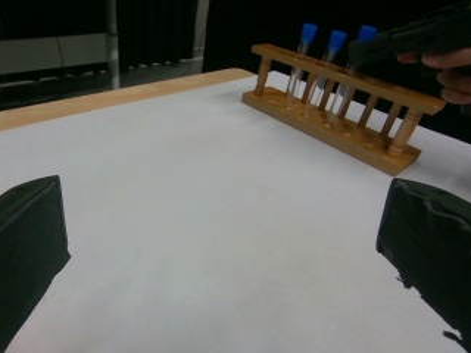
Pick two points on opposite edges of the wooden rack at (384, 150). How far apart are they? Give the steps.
Actual size: about 21.4 cm
Opposite edges: (257, 85), (409, 135)
Size in the image = sqrt((409 - 257)^2 + (135 - 85)^2) = 160 px
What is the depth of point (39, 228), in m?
0.075
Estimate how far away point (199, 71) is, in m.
2.505
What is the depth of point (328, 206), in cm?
30.7
